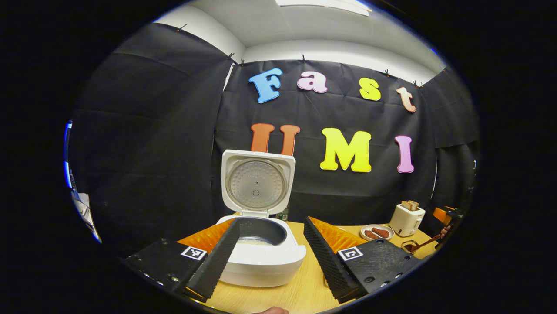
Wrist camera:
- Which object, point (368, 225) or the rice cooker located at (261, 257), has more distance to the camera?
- Point (368, 225).
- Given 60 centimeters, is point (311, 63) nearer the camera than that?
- No.
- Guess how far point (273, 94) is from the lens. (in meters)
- Around 0.869 meters.
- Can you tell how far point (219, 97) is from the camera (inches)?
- Around 33.1 inches.
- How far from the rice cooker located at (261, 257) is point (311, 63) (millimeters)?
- Around 1255 millimeters.
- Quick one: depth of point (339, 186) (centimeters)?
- Around 75.2 centimeters.
